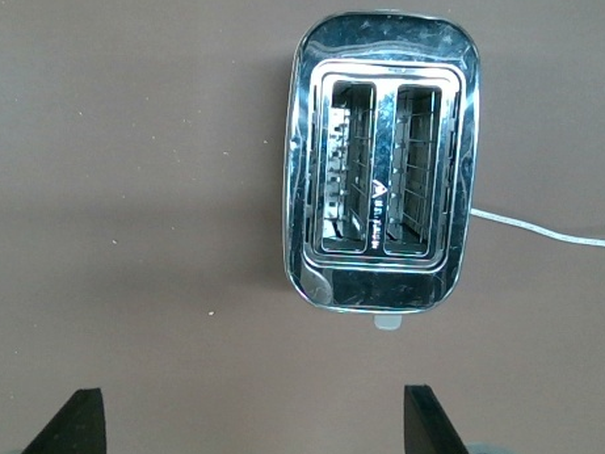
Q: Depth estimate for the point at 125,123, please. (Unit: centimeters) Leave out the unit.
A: 58.0
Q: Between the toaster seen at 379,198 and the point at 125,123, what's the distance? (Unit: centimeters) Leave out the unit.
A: 32.8
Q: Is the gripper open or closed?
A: The gripper is open, with its two dark fingers wide apart.
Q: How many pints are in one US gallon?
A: There are eight pints in one US gallon.
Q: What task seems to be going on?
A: The gripper seems to be positioned above a toaster, perhaps about to use it, but the exact task isn't clear.
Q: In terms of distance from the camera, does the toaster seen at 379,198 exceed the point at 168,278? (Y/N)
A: N
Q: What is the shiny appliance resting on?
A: A plain brownish-grey surface
